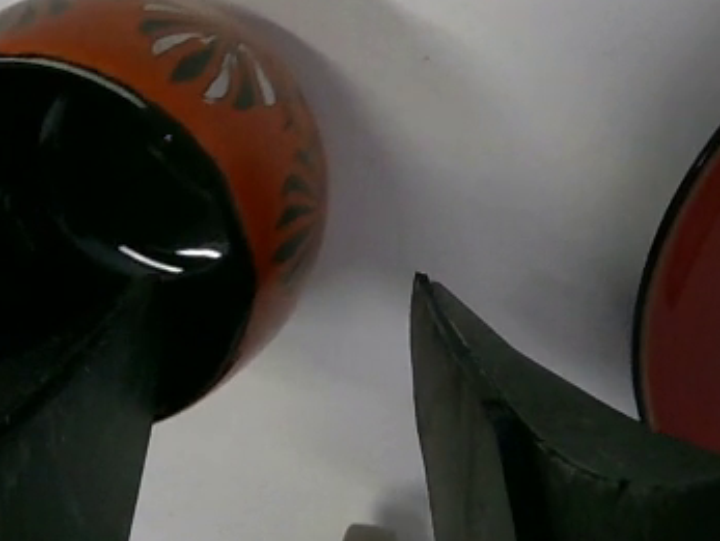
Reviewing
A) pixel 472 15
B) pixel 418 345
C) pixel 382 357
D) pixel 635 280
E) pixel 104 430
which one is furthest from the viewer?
pixel 382 357

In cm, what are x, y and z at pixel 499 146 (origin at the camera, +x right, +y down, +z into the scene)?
(2.9, -2.7, 17.4)

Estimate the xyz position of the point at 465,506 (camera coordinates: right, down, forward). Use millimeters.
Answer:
(12, 26, 95)

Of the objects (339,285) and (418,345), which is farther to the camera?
(339,285)

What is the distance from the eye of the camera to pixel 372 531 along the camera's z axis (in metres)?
0.212

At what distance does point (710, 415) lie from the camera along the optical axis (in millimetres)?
182

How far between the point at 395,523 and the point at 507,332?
0.068m

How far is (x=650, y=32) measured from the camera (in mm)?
157

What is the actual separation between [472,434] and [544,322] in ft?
0.344

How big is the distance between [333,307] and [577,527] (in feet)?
0.474

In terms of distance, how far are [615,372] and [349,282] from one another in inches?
2.54

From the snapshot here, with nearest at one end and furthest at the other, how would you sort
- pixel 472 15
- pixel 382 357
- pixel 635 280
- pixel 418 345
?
pixel 418 345, pixel 472 15, pixel 635 280, pixel 382 357

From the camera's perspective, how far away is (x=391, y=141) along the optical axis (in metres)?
0.178

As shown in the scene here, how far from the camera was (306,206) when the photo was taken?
14.7 centimetres

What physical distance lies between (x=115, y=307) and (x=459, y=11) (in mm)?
91

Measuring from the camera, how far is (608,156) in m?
0.171

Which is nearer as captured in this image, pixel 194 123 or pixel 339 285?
pixel 194 123

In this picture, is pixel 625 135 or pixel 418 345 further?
pixel 625 135

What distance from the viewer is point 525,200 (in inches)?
7.03

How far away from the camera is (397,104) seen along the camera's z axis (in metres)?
0.173

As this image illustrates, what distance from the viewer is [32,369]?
9.7 cm

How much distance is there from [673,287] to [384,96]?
0.229 feet

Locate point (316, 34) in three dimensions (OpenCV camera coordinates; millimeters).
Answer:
(-9, -50, 169)
